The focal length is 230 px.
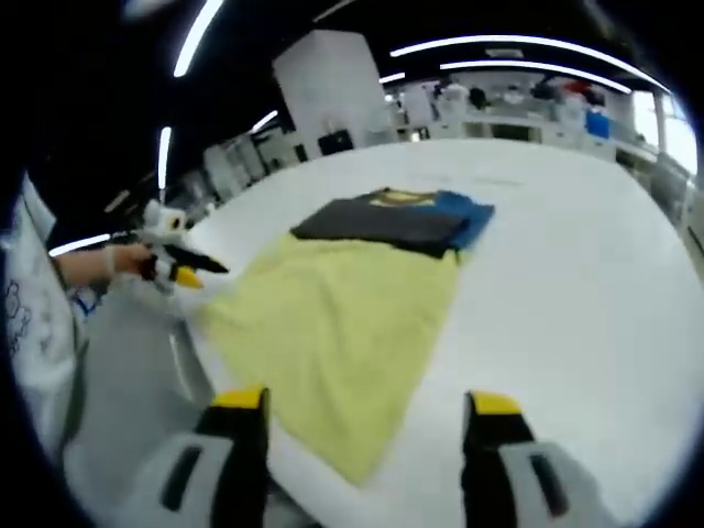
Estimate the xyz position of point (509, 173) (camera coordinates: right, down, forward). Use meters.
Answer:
(0.346, -0.259, 0.415)

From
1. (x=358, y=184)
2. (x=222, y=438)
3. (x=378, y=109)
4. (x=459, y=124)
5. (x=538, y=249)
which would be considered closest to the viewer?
(x=222, y=438)

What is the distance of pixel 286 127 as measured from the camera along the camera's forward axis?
2670mm

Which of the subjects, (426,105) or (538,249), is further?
(426,105)

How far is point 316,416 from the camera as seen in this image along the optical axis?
159 mm

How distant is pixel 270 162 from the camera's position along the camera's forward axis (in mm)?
4770

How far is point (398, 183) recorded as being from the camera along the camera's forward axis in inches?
20.27

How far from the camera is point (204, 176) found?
3945 mm

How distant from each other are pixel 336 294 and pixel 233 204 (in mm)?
1321

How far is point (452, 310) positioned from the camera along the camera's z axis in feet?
0.657

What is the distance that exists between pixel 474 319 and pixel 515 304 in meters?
0.045

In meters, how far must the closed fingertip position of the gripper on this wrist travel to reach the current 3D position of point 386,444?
0.055

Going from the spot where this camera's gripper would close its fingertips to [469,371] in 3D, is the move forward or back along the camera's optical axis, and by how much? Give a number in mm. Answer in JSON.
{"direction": "forward", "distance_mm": 25}

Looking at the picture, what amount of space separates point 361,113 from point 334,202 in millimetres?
2620

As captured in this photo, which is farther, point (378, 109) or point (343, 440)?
point (378, 109)

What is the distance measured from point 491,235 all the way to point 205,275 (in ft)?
1.933

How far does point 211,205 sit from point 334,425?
1.804 meters

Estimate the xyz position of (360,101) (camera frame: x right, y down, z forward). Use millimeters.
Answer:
(-26, -2270, 2225)

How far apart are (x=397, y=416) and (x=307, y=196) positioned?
0.667 metres

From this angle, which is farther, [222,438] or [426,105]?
[426,105]

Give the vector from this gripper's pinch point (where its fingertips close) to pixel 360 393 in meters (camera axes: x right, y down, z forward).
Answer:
(-0.013, 0.030, 0.037)

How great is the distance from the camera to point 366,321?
8.58 inches

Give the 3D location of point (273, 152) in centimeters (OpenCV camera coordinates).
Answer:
(-212.1, -312.9, 456.6)

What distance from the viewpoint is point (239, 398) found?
0.083 meters

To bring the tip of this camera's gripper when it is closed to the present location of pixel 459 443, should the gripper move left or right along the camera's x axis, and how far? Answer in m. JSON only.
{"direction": "right", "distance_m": 0.052}

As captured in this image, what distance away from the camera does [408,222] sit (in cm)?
33.4

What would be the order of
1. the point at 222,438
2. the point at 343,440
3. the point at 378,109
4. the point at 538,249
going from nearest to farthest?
the point at 222,438 < the point at 343,440 < the point at 538,249 < the point at 378,109
